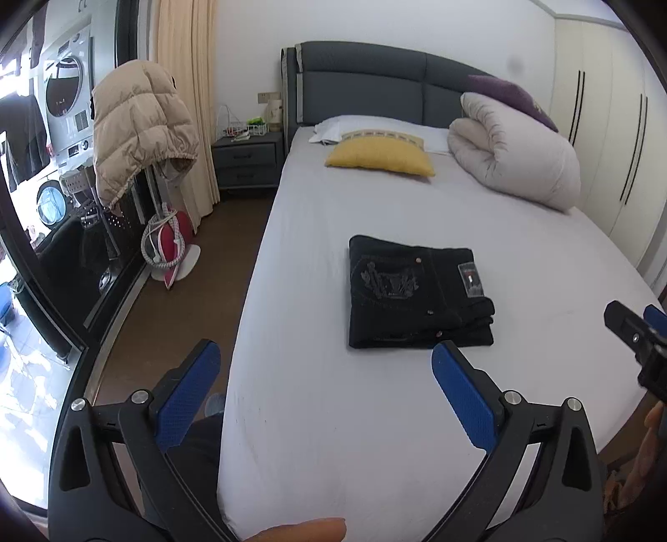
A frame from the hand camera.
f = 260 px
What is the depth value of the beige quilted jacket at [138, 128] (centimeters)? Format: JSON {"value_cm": 69}
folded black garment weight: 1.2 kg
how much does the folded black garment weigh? the folded black garment weighs 1.2 kg.
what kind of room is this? a bedroom
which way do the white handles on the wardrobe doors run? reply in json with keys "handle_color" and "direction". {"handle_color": "black, not white", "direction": "vertical"}
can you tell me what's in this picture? a gripper with blue pads is held over a big bed with a folded dark garment, pillows and a rolled-up duvet on it, with a puffy jacket hanging to the left and tall wardrobes on the right.
